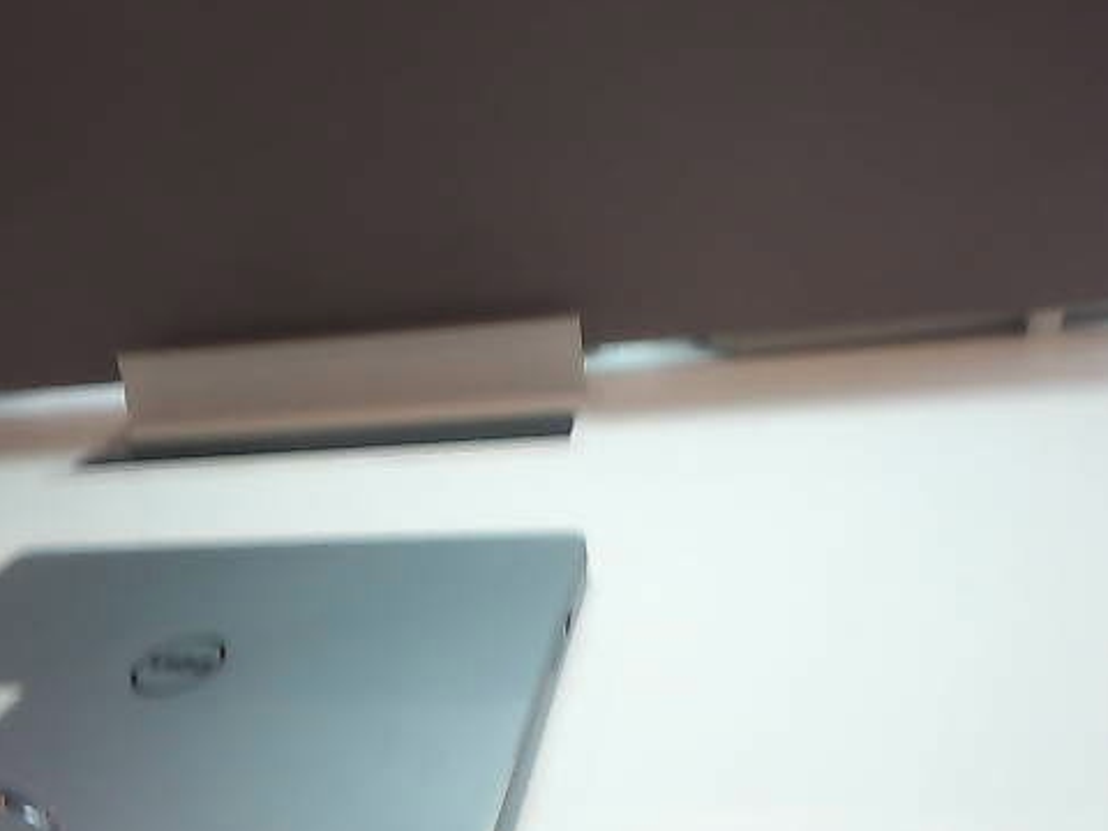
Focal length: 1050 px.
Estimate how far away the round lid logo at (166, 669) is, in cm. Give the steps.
Actual size ≈ 4.4 cm
Opposite edges: (127, 680), (229, 652)
Apparent size = sqrt((229 - 127)^2 + (680 - 652)^2) = 106 px
Distance from the camera = focal length * actual size / apparent size = 1050 * 4.4 / 106 = 43.6 cm
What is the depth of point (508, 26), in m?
0.688
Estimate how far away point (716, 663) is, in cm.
43.5
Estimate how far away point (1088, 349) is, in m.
0.697
